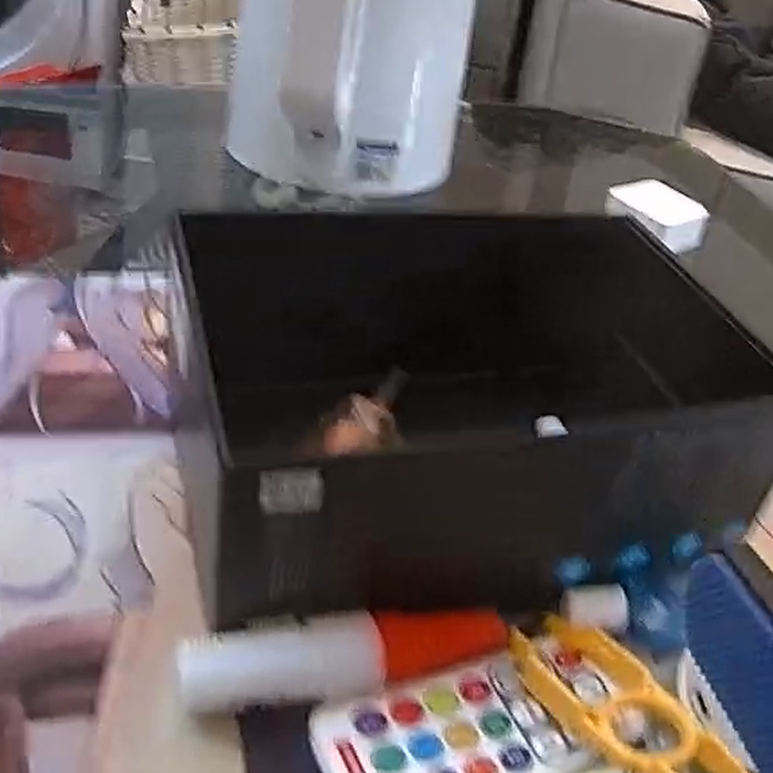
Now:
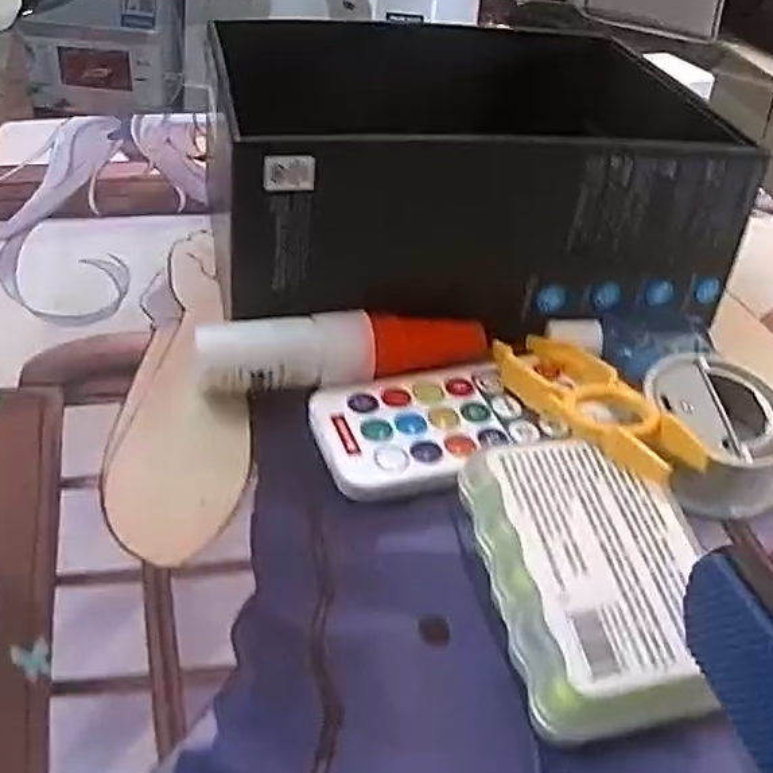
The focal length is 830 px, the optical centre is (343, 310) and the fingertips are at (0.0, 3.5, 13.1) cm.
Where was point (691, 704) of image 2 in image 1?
out of view
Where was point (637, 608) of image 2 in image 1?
out of view
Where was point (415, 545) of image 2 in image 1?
out of view
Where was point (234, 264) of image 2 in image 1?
[222, 567]
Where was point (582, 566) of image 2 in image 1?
out of view
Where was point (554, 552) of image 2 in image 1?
out of view
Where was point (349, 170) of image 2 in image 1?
[360, 483]
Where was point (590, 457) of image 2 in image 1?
out of view
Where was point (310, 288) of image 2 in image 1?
[308, 594]
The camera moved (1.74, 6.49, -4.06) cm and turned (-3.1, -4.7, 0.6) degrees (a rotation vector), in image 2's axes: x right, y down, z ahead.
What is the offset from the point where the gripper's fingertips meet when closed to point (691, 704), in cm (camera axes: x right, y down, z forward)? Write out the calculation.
Same point in image 1: out of view, so can't triangulate
Depth ≈ 15.1 cm
Right of the camera ≈ 7.4 cm
Down from the camera ≈ 8.4 cm
Offset = (right, down, depth) − fingertips = (7.4, 8.4, 15.1) − (0.0, 3.5, 13.1) = (7.4, 4.9, 2.0) cm
If I closed now, would that point be between the fingertips? no
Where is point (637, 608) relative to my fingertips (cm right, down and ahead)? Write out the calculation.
Same point in image 1: out of view, so can't triangulate
Depth ≈ 16.4 cm
Right of the camera ≈ 6.4 cm
Down from the camera ≈ 6.5 cm
Offset = (right, down, depth) − fingertips = (6.4, 6.5, 16.4) − (0.0, 3.5, 13.1) = (6.4, 3.0, 3.3) cm
If I closed now, would that point be between the fingertips? no
